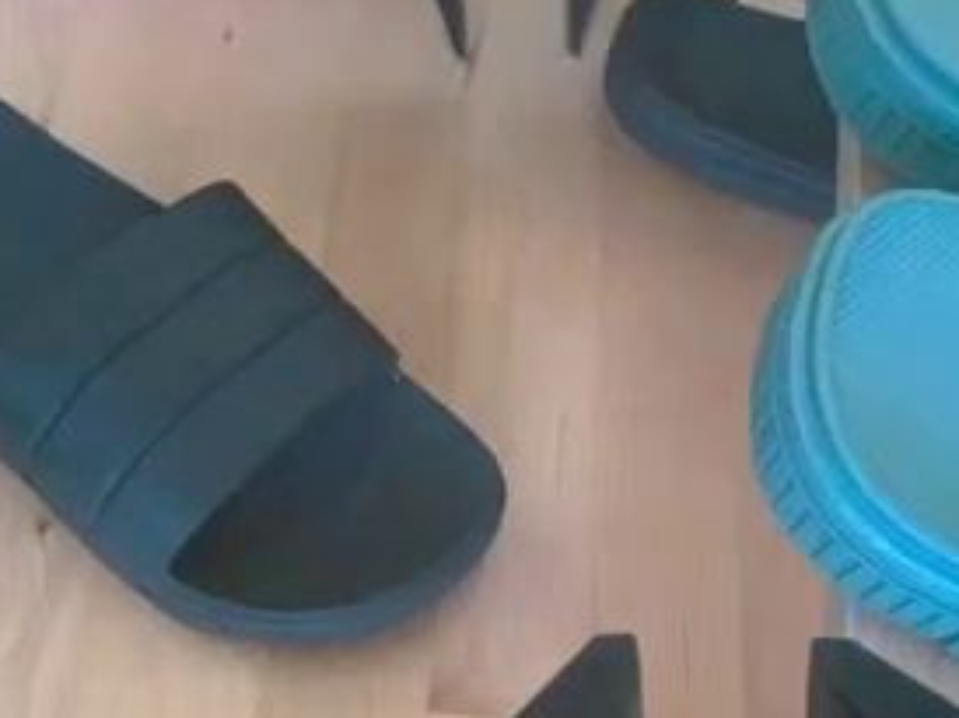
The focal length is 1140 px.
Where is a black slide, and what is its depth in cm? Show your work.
Pixel: (120, 323)
Edge pixels: (4, 456), (247, 200)
Apparent span = √((247 − 4)² + (456 − 200)²) = 353 px
Physical span ≈ 9.5 cm
Distance from the camera = focal length × physical span ÷ apparent span = 1140 × 9.5 ÷ 353 = 30.7 cm
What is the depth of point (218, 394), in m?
0.30
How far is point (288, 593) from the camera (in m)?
0.30
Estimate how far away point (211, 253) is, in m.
0.30
